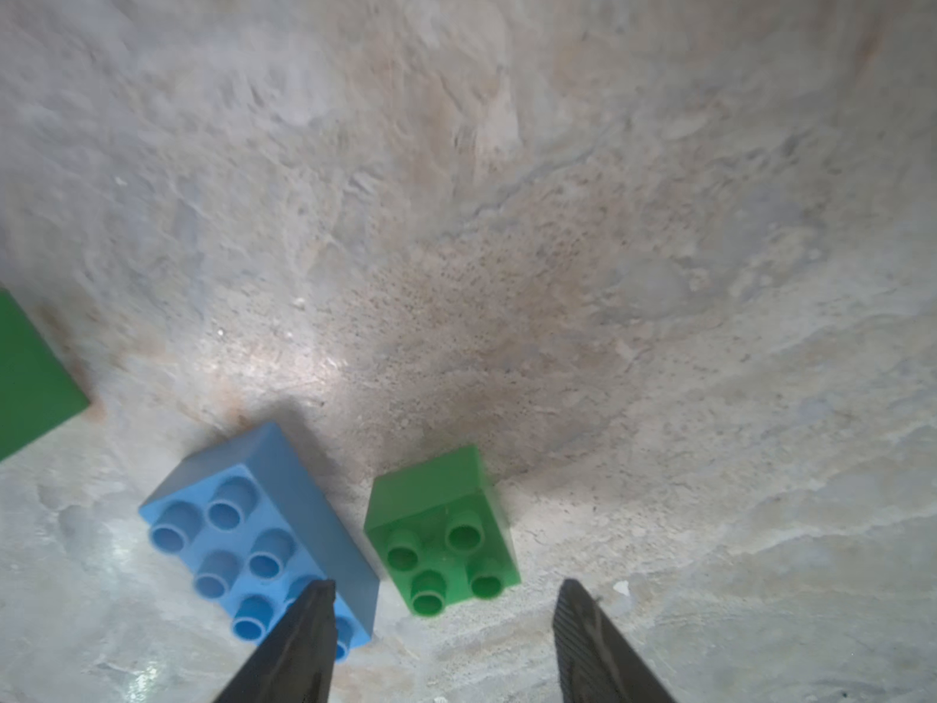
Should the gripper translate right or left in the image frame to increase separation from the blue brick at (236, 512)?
right
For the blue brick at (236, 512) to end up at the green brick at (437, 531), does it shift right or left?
right
